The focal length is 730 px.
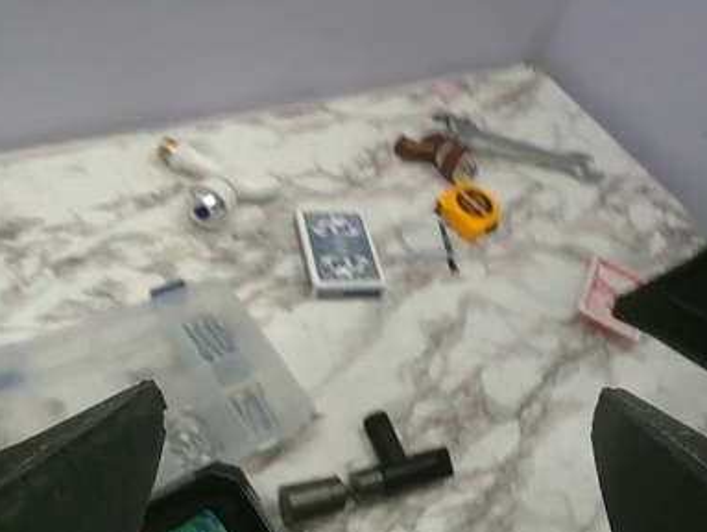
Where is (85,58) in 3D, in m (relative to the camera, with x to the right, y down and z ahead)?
(-0.217, -0.168, 0.617)

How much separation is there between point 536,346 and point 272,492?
0.280 metres

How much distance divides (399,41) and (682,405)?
0.480 metres

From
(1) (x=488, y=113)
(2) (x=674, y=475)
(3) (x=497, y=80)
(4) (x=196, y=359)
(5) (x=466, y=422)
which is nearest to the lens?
(2) (x=674, y=475)

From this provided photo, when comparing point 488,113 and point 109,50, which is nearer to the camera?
point 109,50

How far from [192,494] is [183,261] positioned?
228mm

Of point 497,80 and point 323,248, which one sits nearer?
point 323,248

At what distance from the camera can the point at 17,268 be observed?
0.568 meters

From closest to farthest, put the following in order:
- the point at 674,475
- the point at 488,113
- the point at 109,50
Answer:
1. the point at 674,475
2. the point at 109,50
3. the point at 488,113

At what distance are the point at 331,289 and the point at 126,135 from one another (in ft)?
0.818

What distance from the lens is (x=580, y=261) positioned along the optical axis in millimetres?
739

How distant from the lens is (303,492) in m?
0.472

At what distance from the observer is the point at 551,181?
81.7cm

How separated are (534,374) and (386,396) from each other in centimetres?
14.3

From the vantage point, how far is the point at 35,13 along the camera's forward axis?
0.568m

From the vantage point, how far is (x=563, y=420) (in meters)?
0.596

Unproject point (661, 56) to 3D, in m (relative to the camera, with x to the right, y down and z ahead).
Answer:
(0.366, -0.249, 0.848)

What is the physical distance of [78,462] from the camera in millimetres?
115

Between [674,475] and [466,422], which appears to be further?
[466,422]

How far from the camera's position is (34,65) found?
23.49 inches

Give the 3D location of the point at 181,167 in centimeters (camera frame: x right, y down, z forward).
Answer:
(-15.2, -8.7, 66.6)

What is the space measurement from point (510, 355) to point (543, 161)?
293 millimetres

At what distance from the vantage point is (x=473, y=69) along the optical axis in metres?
0.917
